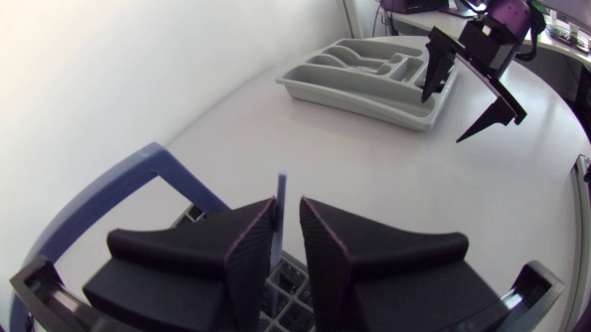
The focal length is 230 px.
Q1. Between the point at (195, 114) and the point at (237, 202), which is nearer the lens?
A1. Pretty sure it's the point at (237, 202).

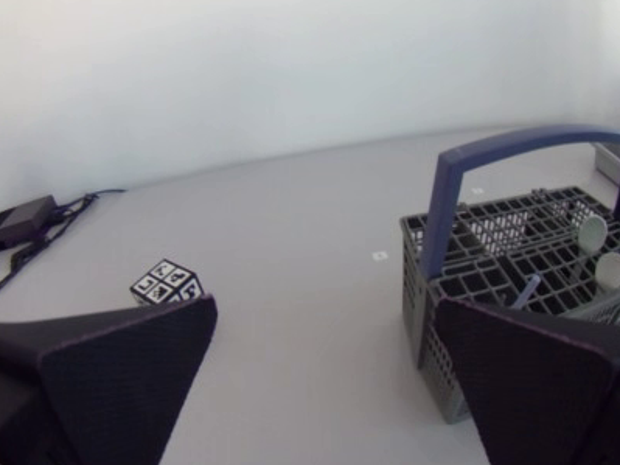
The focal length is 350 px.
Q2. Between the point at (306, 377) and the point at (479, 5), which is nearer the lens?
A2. Pretty sure it's the point at (306, 377).

